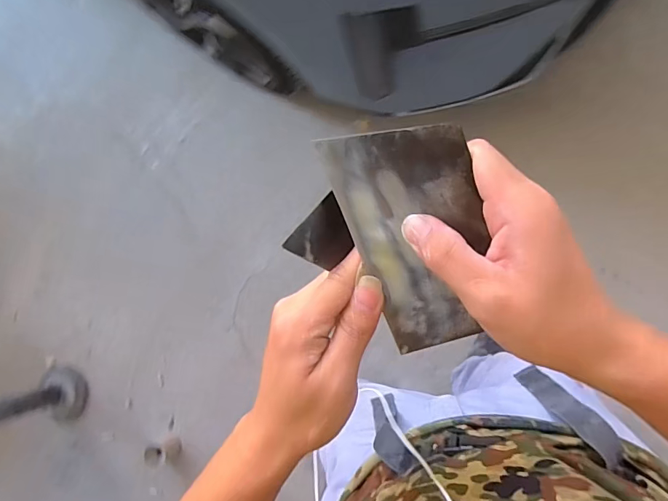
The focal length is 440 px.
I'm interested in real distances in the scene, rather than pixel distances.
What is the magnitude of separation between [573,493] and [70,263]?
63.51 inches

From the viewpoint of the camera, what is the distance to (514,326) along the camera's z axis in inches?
8.48

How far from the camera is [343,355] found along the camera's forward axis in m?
0.252

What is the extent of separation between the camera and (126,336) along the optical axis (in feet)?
4.815

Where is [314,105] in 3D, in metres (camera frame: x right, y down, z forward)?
(-0.054, -0.409, 1.251)

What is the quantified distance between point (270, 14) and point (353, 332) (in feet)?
2.786

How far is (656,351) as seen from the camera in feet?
0.711

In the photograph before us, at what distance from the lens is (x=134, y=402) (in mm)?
1417

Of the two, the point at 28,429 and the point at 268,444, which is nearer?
the point at 268,444

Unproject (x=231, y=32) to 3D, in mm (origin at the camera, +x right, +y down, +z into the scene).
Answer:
(-240, -511, 1040)

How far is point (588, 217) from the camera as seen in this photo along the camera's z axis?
1.342 m

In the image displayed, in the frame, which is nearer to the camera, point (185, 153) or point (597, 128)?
point (597, 128)

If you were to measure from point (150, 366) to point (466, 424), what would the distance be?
48.51 inches

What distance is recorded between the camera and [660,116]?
4.019 feet

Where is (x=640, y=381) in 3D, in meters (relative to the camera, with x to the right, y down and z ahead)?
(0.148, 0.063, 0.214)

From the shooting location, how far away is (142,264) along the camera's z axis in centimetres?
150.0

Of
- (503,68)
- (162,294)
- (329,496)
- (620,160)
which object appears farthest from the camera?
(162,294)

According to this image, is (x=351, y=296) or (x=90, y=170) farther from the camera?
(x=90, y=170)

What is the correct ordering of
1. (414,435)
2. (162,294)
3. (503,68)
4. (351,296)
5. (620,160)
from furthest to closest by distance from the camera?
(162,294), (620,160), (503,68), (414,435), (351,296)

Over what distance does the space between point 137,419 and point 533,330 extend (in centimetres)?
147.8

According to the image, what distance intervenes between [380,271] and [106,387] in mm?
1461

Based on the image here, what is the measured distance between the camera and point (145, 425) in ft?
4.572

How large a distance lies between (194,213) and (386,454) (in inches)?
48.50
